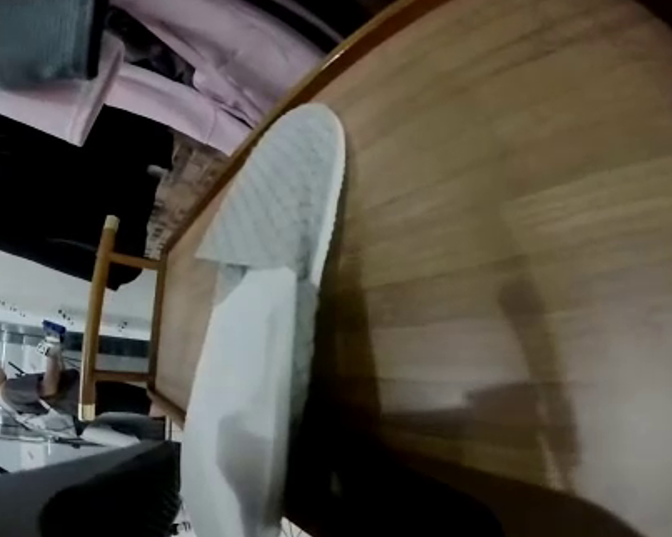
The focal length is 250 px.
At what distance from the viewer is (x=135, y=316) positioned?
1.37m

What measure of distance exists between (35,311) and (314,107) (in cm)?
216.7

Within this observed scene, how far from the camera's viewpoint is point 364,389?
10.5 centimetres

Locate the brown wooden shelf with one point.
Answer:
[529,199]

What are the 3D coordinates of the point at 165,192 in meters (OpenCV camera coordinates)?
(-0.695, -0.359, 0.927)

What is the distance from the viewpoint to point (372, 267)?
0.12 metres

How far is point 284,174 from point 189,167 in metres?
0.91

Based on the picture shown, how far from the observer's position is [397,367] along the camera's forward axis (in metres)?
0.10

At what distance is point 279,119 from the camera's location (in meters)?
0.19

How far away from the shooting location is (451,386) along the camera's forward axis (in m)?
0.09

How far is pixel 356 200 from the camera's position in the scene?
0.14m

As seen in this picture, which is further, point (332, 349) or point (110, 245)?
point (110, 245)

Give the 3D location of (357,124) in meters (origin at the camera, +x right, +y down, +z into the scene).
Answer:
(0.015, -0.085, 0.149)

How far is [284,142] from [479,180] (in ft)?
0.37

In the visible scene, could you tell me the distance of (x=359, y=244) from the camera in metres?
0.13

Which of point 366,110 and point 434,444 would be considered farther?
point 366,110

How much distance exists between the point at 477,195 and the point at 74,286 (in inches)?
73.31

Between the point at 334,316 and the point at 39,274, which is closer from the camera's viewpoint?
the point at 334,316
